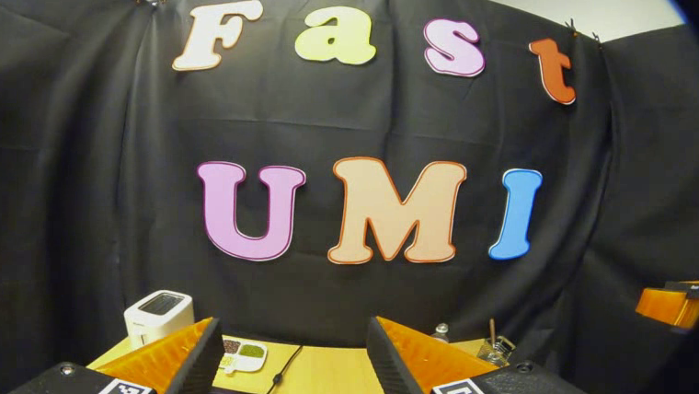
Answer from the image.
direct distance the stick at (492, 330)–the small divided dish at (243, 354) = 67.5 centimetres
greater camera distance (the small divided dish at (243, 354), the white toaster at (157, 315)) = The small divided dish
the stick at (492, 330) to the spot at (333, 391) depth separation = 11.2 centimetres
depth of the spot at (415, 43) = 71.4 centimetres
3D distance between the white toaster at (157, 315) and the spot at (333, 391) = 46.7 centimetres
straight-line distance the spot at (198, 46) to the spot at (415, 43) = 64.8 centimetres
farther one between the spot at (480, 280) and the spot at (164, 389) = The spot at (480, 280)
